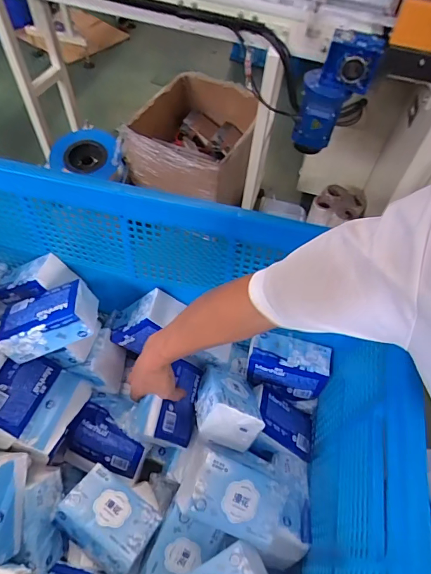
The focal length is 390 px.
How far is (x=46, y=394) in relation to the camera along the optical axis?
2.171ft

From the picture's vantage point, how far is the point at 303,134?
1.39 metres

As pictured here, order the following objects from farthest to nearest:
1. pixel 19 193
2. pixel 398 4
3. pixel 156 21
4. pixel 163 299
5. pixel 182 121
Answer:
1. pixel 182 121
2. pixel 156 21
3. pixel 398 4
4. pixel 163 299
5. pixel 19 193

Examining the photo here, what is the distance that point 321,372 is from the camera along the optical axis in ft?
2.26

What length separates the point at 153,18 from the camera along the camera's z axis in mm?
1492

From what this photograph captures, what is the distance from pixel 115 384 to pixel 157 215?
0.35 m

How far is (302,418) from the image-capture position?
29.54 inches

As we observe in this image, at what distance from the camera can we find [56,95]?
2.25 m

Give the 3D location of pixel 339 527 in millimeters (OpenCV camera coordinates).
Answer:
(150, 291, 477)

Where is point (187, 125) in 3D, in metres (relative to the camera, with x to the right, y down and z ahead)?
(-0.162, -0.927, 2.265)

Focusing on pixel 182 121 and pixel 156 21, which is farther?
pixel 182 121

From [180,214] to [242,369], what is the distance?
36.9 centimetres

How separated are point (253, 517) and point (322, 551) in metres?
0.10

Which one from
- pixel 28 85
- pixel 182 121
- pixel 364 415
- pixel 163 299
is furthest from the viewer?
pixel 182 121

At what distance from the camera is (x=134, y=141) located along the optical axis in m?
1.82

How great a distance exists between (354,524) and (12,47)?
2.21 meters

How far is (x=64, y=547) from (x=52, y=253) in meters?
0.49

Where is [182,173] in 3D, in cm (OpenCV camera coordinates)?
(-15.1, -51.8, 179.4)

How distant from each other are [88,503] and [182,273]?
385mm

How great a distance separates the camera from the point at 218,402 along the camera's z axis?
0.61 metres

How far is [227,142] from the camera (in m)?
2.25

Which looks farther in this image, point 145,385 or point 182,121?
point 182,121

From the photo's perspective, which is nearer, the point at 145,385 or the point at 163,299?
the point at 145,385
